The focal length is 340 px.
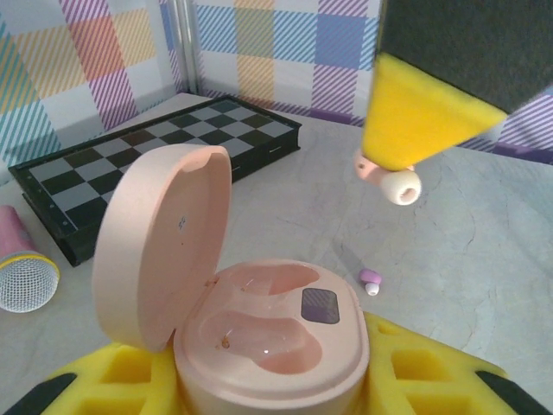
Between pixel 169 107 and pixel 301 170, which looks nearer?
pixel 301 170

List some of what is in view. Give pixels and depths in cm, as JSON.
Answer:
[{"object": "pink earbud", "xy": [393, 180], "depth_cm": 10.8}, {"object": "toy microphone", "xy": [22, 277], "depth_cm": 29.1}, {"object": "folded chessboard", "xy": [134, 143], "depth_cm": 47.3}, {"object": "open pink charging case", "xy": [270, 333], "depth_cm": 6.9}]

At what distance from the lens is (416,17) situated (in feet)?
0.246

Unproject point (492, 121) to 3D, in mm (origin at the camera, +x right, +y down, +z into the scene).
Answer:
(52, -21, 80)

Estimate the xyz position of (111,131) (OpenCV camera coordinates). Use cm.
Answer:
(-28.4, -13.6, 60.0)

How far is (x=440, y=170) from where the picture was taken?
1.627 ft

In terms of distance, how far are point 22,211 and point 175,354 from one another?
466 millimetres

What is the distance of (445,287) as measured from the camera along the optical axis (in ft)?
1.080

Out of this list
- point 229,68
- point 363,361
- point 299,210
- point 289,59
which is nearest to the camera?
point 363,361

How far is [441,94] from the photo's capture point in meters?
0.080

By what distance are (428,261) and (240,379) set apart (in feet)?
1.140

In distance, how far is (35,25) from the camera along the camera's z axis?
1.577 feet

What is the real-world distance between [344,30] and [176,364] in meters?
0.665

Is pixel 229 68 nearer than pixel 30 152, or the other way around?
pixel 30 152

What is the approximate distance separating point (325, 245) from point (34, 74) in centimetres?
48.8

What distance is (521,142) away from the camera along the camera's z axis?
579 mm

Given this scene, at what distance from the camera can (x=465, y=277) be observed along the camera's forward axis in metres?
0.339

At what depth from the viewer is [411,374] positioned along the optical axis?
0.068 metres
